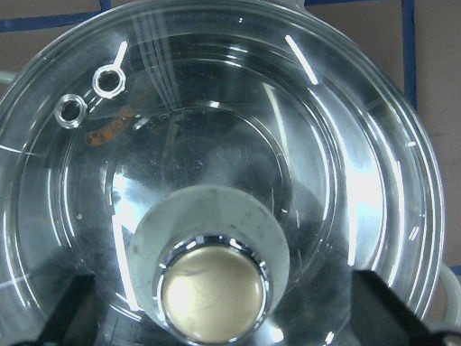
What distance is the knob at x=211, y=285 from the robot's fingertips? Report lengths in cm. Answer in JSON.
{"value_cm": 0.9}
